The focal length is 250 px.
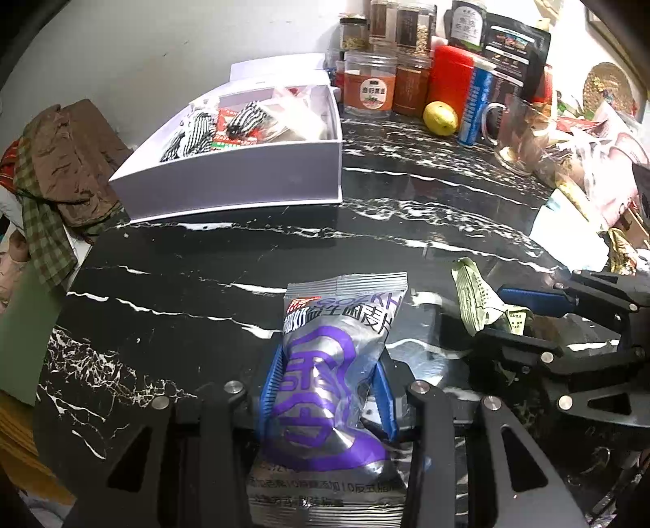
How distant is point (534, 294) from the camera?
0.384 ft

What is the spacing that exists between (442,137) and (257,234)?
1.049ft

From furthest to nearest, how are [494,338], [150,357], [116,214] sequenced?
1. [116,214]
2. [150,357]
3. [494,338]

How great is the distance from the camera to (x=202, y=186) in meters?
0.18

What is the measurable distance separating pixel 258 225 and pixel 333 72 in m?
0.42

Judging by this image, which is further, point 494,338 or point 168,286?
point 168,286

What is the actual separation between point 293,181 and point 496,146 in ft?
1.05

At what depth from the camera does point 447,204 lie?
21.0 centimetres

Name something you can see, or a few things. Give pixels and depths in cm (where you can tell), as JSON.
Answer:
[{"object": "lemon", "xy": [440, 118], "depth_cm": 27.6}, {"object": "glass mug", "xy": [516, 138]}, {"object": "white open box", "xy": [244, 183], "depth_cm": 18.6}]

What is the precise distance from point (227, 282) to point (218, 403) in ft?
0.35

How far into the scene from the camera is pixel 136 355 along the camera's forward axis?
5.01 inches

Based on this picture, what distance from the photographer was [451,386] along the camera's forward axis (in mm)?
119

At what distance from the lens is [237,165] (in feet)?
0.56

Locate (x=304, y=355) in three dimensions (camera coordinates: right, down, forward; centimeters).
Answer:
(-0.6, 2.6, 7.9)

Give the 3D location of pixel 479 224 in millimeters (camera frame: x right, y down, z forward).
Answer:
(144, -46, 196)

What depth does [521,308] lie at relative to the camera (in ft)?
0.40

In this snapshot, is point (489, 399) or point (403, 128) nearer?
point (489, 399)

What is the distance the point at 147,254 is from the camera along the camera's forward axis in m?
0.18
